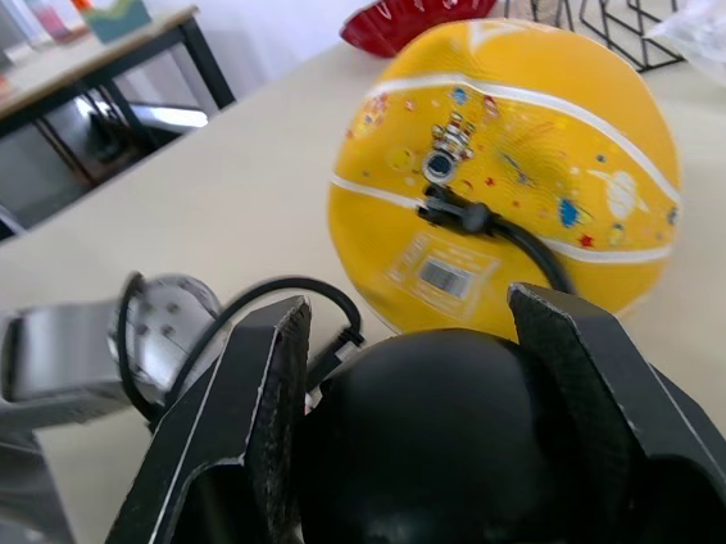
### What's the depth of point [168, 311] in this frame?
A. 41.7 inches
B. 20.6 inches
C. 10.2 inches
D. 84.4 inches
C

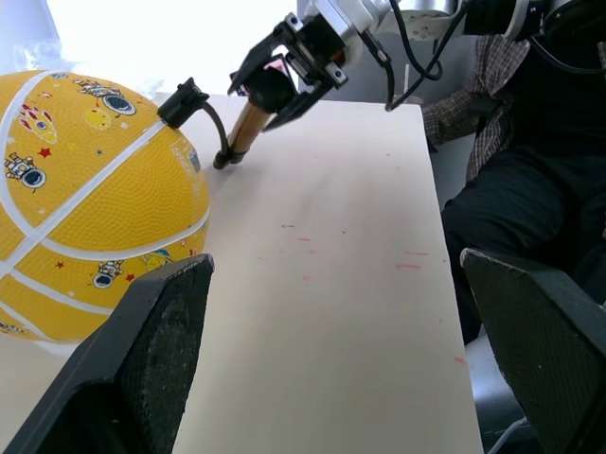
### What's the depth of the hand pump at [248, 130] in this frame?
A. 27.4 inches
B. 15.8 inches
B

